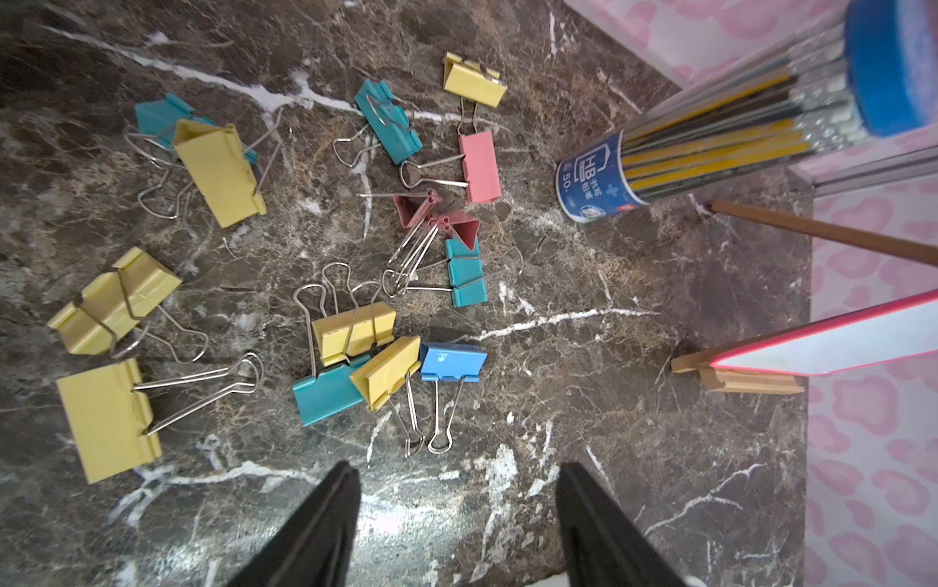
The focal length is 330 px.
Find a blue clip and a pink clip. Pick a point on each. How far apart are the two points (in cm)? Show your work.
Blue clip: pixel (386, 115), depth ≈ 23.1 cm
Pink clip: pixel (480, 168), depth ≈ 26.8 cm
Gap across the image ≈ 7.2 cm
Depth gap = 26.8 − 23.1 = 3.7 cm
Straight-line distance = √(gap across the image² + depth gap²) = √(7.2² + 3.7²) = 8.1 cm
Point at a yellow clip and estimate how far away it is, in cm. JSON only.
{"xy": [206, 145], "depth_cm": 15.9}
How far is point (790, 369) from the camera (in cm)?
39.5
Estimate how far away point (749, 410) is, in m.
0.477
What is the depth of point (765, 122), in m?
0.184
